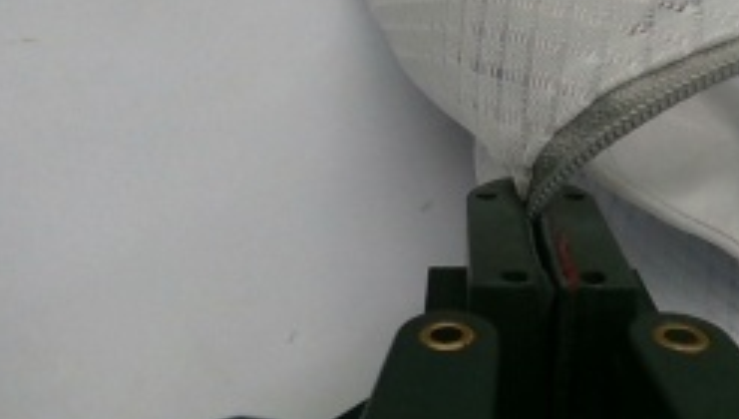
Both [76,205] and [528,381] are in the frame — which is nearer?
[528,381]

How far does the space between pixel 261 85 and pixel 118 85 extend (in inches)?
1.78

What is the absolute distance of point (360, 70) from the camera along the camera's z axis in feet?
0.737

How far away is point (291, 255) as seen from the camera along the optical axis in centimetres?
17.3

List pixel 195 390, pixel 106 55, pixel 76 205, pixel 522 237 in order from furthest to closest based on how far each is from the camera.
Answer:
pixel 106 55 → pixel 76 205 → pixel 195 390 → pixel 522 237

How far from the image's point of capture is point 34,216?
184 millimetres

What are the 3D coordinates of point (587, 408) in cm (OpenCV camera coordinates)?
(2.7, 2.5, 7.7)

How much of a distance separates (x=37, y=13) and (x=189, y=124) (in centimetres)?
8.7

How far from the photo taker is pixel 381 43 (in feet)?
0.768

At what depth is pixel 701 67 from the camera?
8.2cm

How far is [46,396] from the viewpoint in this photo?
150 millimetres

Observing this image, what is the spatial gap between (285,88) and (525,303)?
157mm

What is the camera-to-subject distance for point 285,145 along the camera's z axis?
201 millimetres

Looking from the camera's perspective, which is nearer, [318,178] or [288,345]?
[288,345]

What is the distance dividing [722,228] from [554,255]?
7.2 cm

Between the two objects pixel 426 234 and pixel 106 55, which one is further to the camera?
pixel 106 55

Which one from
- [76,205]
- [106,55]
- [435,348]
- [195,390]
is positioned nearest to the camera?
[435,348]

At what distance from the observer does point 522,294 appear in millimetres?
78

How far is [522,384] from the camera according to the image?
7.9cm

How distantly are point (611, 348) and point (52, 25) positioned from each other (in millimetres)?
235

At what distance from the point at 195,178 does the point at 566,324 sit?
0.139 m

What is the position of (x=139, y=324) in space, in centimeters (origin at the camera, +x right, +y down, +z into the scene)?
(-5.3, 2.7, 16.1)

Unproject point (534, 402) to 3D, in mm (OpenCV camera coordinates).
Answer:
(21, 24, 80)
